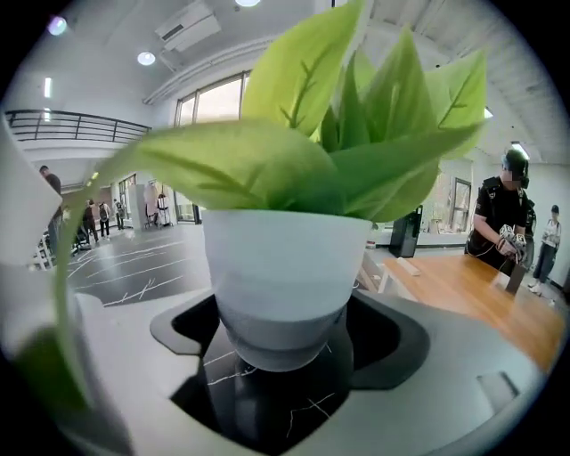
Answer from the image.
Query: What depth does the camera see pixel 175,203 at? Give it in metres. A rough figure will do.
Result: 3.64 metres
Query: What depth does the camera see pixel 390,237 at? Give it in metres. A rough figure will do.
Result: 2.53 metres
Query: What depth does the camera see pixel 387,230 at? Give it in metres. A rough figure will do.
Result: 2.55 metres
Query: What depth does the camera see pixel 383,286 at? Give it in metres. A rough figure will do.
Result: 0.72 metres
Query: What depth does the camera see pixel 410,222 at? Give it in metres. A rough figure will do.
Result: 1.96 metres
